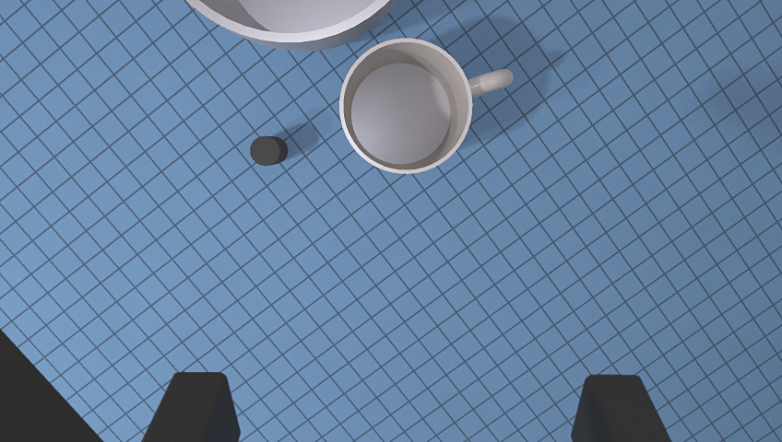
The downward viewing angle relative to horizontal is 82°.
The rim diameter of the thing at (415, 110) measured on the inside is 0.068 metres.
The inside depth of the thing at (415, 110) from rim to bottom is 0.072 metres.
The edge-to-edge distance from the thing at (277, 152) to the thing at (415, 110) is 0.044 metres.
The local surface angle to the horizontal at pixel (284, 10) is 0°.
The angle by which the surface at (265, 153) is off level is 0°.
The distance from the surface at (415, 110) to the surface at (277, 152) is 0.096 metres.
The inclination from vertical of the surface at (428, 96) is 90°.
